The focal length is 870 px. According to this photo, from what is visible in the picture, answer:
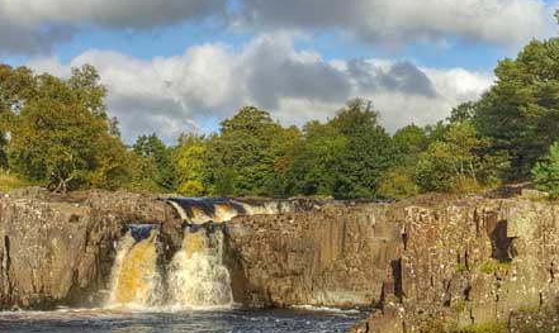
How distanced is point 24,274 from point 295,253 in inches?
503

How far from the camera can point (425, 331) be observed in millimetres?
22013

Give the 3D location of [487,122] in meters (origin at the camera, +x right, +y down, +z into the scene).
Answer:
(15.15, -3.26, 65.92)

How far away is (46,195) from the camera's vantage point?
1695 inches

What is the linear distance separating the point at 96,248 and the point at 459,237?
21.7 metres

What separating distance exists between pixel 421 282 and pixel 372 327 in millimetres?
2029

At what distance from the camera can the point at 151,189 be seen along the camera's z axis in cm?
7820

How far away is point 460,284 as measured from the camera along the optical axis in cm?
2185

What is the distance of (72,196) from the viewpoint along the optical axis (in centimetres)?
4587

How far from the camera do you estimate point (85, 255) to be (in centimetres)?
4009

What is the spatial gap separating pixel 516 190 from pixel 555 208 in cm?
2669

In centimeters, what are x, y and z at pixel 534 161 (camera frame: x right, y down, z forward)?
(1791, -35, 6382)

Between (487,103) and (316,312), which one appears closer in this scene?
(316,312)

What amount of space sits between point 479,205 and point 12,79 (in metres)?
59.1

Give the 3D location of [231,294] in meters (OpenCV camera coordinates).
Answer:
(-2.29, 5.97, 40.65)

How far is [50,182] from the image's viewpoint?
209 feet

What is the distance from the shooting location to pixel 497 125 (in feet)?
214

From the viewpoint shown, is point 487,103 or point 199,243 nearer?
point 199,243

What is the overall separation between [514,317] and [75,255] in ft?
78.9

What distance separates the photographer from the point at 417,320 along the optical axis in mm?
22553
